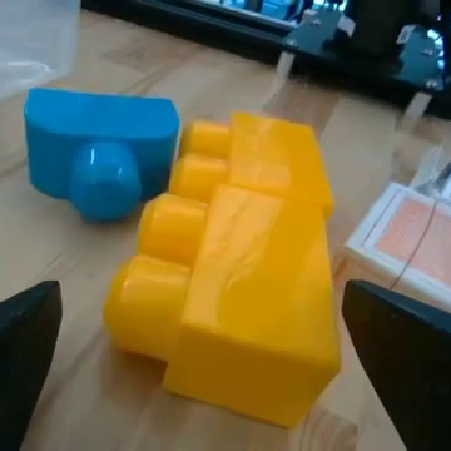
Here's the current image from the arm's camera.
How far should the jaws open to grab the yellow building block @ (221, 307) in centimeters? Digits only.
=> 5.7
How far is it from the yellow building block @ (221, 307) over to the blue block @ (100, 135) in centimeters? Digits only.
=> 8.7
Which is closer: the yellow building block @ (221, 307), the blue block @ (100, 135)?
=> yellow building block
